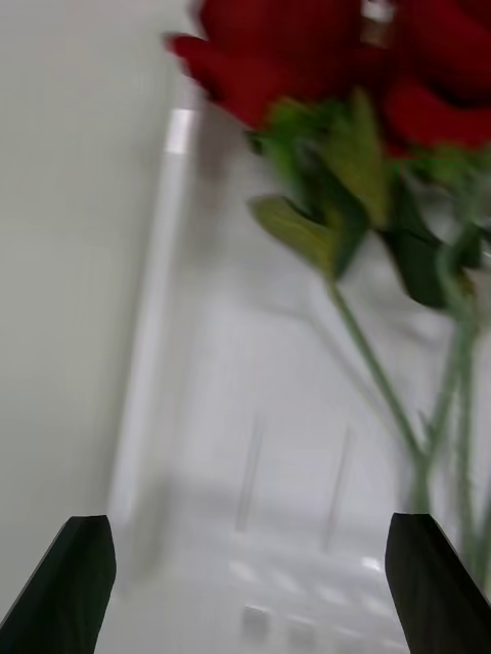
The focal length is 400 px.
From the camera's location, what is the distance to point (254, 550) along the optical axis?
0.232 meters

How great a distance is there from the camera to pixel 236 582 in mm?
233

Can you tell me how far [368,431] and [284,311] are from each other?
0.082 m

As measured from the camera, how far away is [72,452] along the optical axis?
0.256 meters

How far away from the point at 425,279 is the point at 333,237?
0.179 feet

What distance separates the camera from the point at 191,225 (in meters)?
0.238

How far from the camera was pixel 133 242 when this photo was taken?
0.807 feet

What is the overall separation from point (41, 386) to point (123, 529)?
0.107 m

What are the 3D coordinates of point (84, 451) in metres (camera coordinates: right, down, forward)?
(-0.099, 0.078, 0.255)

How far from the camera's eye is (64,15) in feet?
0.810

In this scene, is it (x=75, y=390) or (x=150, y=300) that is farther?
(x=75, y=390)

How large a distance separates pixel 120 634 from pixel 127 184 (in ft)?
0.938

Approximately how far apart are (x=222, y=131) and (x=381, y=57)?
9.7 cm

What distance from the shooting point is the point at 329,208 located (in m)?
0.194

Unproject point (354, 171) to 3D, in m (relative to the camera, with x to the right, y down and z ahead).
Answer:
(0.051, -0.070, 0.179)

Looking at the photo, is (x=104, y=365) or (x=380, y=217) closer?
(x=380, y=217)

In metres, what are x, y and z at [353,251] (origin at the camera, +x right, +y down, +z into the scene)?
(0.058, -0.039, 0.206)

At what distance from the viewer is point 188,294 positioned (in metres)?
0.236

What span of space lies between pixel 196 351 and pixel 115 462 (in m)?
0.090

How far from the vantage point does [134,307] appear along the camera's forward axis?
0.247 m
